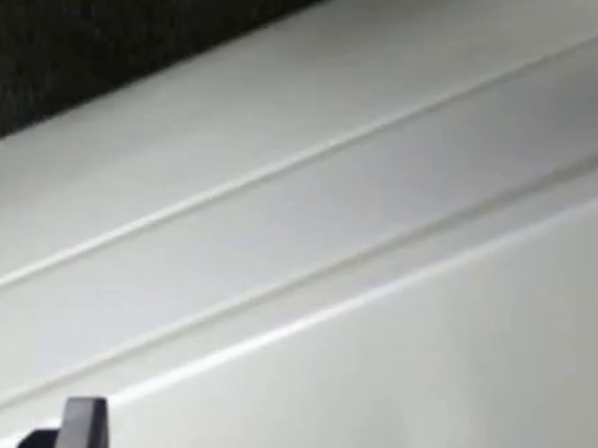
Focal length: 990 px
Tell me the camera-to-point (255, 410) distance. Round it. 46 cm
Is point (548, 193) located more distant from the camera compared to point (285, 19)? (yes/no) No
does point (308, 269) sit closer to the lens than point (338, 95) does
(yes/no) Yes
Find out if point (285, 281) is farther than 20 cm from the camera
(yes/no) Yes
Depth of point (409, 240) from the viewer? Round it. 49 cm
